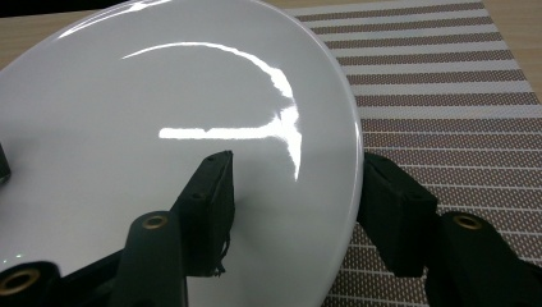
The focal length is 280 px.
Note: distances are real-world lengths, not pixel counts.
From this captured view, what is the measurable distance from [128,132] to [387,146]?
0.525ft

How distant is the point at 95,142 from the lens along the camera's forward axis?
0.526ft

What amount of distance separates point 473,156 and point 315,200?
0.13 metres

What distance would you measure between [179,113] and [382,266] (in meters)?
0.14

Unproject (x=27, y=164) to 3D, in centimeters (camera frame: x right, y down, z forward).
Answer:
(-13.2, 0.6, 15.0)

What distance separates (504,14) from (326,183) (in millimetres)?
259

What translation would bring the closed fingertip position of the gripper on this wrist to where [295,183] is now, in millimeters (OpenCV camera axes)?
(1, 5, -10)

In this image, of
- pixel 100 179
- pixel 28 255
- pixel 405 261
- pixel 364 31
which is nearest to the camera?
pixel 405 261

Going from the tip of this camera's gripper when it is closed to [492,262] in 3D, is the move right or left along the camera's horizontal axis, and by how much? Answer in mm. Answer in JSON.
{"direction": "right", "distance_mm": 34}

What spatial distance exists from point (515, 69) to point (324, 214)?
0.682 ft

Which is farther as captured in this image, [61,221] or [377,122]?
[377,122]

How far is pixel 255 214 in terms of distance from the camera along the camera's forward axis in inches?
4.15

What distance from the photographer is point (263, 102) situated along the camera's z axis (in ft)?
0.46

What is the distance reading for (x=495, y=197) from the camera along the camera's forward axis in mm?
151

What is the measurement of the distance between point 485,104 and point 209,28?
187 millimetres

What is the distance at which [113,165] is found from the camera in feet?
0.50

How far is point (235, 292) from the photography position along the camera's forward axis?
3.59 inches

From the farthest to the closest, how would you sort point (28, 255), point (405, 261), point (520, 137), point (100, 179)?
point (520, 137) → point (100, 179) → point (28, 255) → point (405, 261)

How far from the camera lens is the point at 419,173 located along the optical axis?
0.17 meters

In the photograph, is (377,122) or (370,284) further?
(377,122)

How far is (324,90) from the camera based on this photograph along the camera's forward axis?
113mm

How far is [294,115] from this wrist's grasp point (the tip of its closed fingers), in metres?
0.03

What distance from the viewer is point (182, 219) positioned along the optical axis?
69 mm

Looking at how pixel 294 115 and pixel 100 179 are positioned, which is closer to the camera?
pixel 294 115

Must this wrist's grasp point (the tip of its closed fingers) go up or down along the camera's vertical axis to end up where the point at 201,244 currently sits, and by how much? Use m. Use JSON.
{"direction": "down", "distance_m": 0.017}

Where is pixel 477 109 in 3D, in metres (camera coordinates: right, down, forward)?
(0.138, -0.029, 0.185)

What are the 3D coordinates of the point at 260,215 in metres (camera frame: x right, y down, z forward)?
(-0.004, 0.023, 0.104)
